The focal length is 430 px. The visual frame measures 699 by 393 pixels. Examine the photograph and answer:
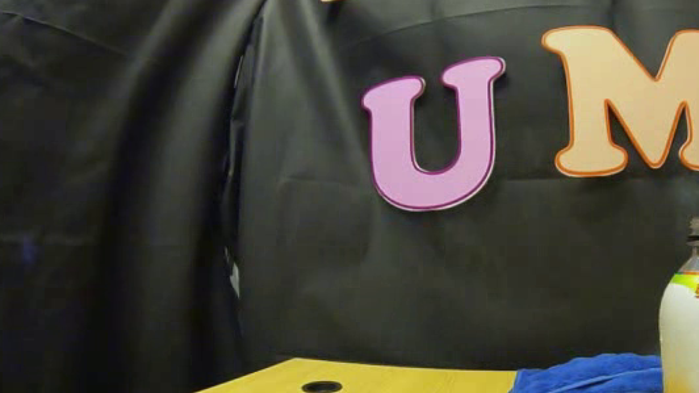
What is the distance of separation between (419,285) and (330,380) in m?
0.287

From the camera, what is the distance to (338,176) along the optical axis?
905 millimetres

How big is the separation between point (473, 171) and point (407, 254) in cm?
22.1

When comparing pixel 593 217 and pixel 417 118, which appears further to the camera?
pixel 417 118

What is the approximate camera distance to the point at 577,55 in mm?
677

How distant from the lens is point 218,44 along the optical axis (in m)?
0.954

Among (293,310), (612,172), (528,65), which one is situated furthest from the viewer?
(293,310)

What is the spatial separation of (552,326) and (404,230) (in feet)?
1.162

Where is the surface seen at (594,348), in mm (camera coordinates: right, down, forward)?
(415, 302, 593)

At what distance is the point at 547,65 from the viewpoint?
0.711 m

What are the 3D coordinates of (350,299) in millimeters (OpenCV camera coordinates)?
(-5, 230, 830)

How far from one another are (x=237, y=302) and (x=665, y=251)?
33.69 inches

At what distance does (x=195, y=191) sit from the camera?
2.804 feet

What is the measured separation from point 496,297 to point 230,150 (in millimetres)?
683

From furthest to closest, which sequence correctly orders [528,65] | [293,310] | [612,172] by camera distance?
[293,310]
[528,65]
[612,172]

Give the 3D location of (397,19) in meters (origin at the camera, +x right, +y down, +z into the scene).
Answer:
(0.076, -0.483, 0.936)

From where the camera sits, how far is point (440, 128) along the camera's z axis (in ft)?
2.710

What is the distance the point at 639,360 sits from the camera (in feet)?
1.177

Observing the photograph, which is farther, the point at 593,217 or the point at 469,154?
the point at 469,154

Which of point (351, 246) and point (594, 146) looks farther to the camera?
point (351, 246)

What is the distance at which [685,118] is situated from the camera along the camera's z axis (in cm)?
56.3

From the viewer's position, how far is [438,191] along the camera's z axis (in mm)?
796

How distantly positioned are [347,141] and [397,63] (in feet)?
0.736
